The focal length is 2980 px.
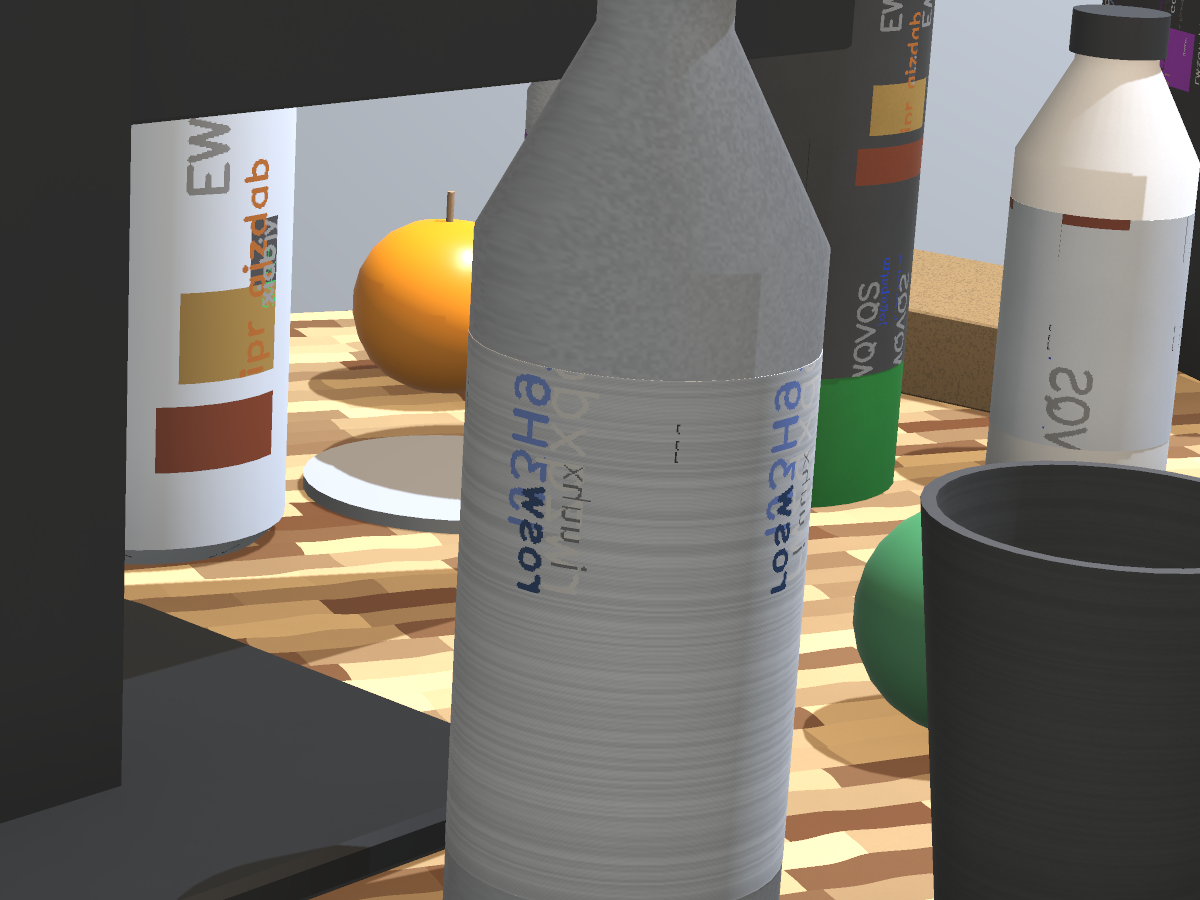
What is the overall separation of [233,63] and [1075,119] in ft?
1.133

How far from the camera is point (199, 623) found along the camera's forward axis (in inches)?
30.15

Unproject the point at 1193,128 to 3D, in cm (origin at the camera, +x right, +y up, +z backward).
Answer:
(21.5, 11.7, -108.2)

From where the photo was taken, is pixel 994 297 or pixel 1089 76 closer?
pixel 1089 76

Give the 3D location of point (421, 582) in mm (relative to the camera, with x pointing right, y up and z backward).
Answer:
(-48, -36, -809)

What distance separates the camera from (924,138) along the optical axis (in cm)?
374.3

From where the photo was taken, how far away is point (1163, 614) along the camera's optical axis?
1.771ft

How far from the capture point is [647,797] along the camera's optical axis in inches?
22.26

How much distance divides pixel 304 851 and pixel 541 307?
131 millimetres

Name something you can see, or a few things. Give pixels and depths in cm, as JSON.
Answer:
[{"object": "bottle", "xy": [1096, 256], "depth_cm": 90.8}]

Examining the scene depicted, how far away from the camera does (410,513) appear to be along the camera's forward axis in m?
0.856

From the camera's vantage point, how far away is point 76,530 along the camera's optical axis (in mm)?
607

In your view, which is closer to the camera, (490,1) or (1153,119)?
(490,1)

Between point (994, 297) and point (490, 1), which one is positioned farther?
point (994, 297)

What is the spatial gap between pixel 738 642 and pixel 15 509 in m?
0.148

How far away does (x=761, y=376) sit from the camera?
55.1 cm

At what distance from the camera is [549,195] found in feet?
1.798

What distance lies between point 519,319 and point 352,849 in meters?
0.127
